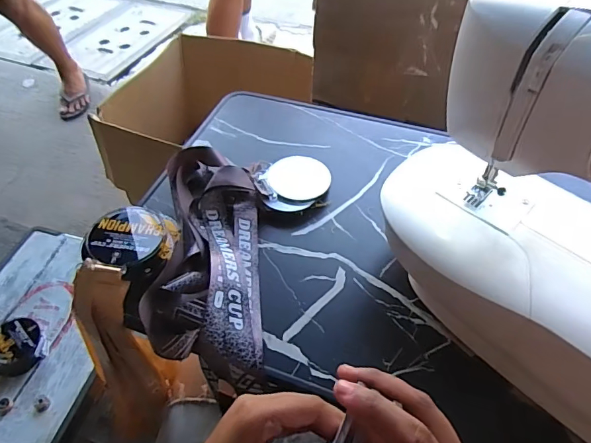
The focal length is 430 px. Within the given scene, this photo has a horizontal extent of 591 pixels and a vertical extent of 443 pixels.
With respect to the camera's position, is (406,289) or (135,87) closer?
(406,289)

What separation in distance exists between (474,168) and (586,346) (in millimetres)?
182

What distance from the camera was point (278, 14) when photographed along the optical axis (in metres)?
2.154

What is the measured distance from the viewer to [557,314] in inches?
12.84

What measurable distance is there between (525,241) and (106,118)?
1.022 metres

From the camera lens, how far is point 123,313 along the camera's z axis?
0.418 metres

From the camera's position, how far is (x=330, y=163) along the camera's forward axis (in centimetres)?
56.3

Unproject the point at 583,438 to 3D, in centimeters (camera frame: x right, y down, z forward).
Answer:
(22.5, 17.0, 34.4)

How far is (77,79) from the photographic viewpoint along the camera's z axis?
1.749 meters

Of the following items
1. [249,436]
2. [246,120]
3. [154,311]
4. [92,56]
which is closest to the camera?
[249,436]

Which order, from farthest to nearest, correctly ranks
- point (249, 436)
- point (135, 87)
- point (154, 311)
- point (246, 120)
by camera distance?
point (135, 87) > point (246, 120) > point (154, 311) > point (249, 436)

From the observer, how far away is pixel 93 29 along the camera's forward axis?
2.424 m

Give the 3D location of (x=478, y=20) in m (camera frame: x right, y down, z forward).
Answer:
(0.116, -0.128, 0.277)

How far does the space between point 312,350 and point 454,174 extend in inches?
8.43

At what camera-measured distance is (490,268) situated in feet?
1.179

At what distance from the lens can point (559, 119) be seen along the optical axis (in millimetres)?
256

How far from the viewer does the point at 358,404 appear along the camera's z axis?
8.70 inches

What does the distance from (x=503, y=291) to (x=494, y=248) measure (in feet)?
0.131

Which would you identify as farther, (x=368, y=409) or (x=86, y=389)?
(x=86, y=389)

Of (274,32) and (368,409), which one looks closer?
(368,409)

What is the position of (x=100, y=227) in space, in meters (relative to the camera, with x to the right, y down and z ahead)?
(-0.198, 0.006, 0.433)

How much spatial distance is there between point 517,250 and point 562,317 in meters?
0.063

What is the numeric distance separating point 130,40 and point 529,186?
2.478 meters
